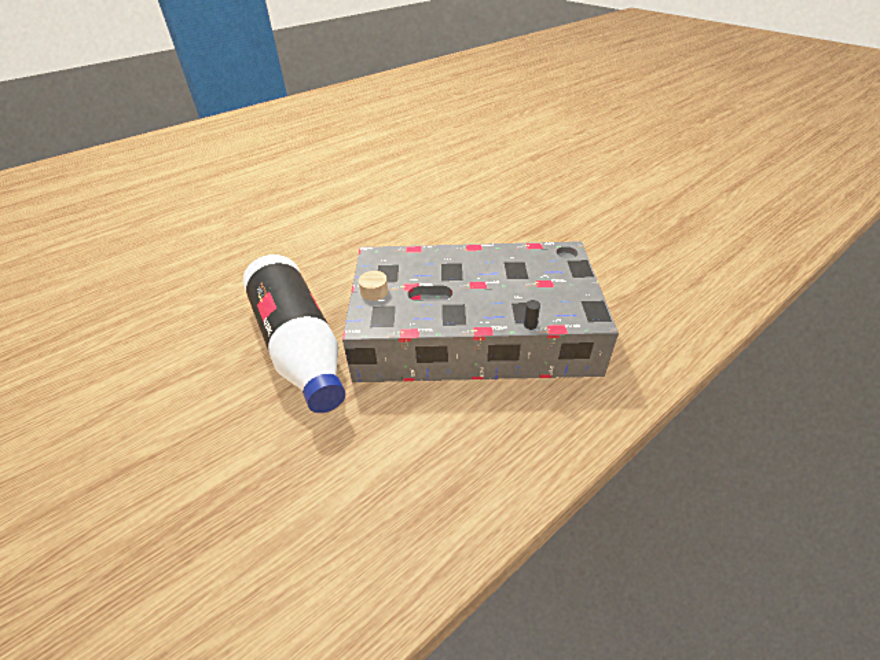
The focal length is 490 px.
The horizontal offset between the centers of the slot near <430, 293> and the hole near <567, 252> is 14 centimetres.
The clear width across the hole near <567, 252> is 2 centimetres.
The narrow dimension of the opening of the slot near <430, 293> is 2 centimetres.
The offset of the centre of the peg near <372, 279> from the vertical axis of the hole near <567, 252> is 19 centimetres.
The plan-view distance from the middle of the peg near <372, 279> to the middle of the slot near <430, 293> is 5 centimetres.
